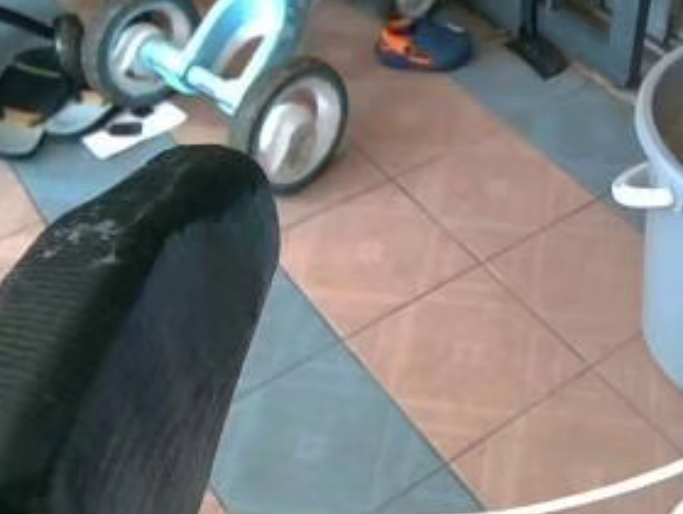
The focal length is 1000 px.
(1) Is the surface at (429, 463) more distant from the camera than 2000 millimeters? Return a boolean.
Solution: false
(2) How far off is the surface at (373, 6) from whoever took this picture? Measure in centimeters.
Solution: Depth: 140.4 centimeters.
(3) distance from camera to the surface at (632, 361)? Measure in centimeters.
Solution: Depth: 101.7 centimeters.
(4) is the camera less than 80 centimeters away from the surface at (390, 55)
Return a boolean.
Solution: false
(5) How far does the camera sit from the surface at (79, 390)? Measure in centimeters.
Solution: Roughly 6.6 centimeters from the viewpoint.
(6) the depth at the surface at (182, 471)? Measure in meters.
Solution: Its depth is about 0.083 meters.
